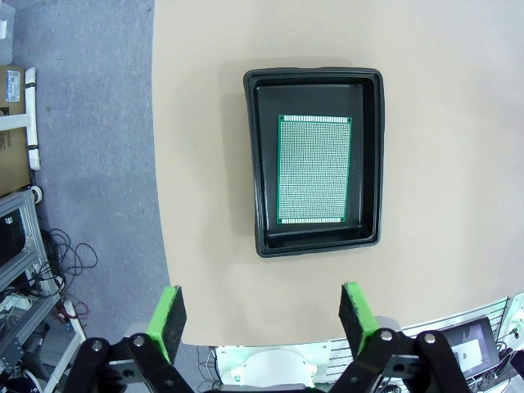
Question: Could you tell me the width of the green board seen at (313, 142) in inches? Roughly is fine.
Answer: 3

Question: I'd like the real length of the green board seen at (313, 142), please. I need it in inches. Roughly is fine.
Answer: 5

